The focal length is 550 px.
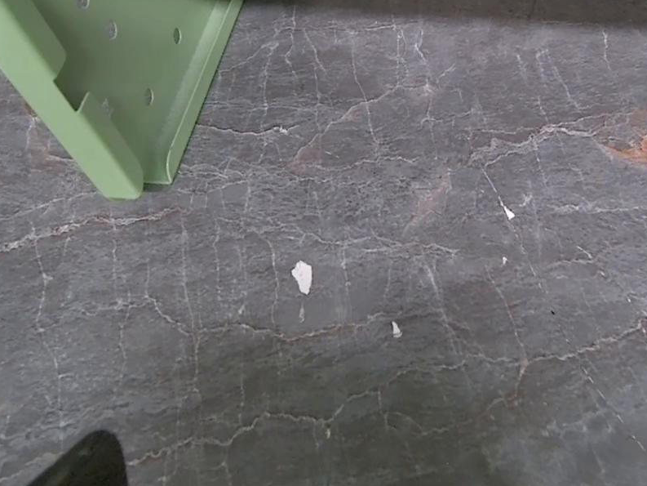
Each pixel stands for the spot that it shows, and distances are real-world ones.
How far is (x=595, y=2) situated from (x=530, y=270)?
0.131 meters

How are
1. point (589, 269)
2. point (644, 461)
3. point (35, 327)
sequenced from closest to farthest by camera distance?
point (644, 461), point (589, 269), point (35, 327)

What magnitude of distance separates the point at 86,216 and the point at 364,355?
4.30 inches

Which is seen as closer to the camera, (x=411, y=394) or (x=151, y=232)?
(x=411, y=394)

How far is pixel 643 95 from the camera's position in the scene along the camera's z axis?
0.194 m

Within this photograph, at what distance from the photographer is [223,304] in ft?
0.599

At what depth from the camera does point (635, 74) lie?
0.655 ft

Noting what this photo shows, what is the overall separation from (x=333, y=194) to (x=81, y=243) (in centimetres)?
8.6

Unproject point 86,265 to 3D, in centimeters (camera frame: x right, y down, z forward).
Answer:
(-7.7, 0.5, 19.7)

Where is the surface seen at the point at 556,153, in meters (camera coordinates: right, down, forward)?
(0.086, -0.031, 0.189)

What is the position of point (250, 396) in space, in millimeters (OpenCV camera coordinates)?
(-19, 40, 169)

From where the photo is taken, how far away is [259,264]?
0.187m

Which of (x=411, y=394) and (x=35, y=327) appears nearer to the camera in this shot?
(x=411, y=394)

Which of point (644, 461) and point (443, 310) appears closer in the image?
point (644, 461)

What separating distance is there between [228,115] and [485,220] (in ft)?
0.351

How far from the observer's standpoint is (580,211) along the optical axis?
17.8 centimetres

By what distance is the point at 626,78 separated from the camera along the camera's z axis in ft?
0.656

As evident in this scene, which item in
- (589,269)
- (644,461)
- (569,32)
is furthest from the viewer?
(569,32)

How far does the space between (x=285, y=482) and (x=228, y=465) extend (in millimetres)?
17

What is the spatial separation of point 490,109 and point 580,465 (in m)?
0.117

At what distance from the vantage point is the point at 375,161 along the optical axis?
0.199 m

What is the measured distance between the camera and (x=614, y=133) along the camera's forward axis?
0.189 m

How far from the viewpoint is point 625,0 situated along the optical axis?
0.219 m
